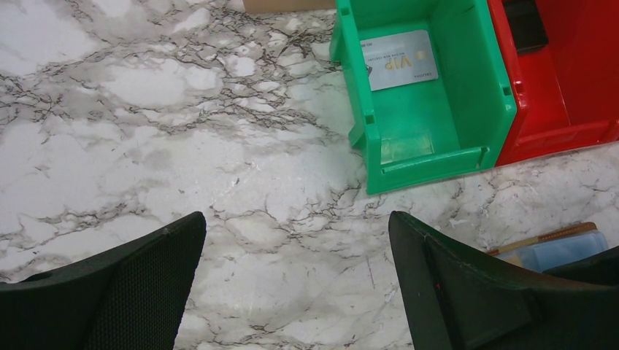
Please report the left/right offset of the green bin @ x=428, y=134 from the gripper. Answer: 0.125 m right
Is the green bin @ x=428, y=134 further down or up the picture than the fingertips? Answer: up
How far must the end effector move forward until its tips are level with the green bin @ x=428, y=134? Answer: 0.155 m
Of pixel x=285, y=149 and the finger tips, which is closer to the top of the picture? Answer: pixel x=285, y=149
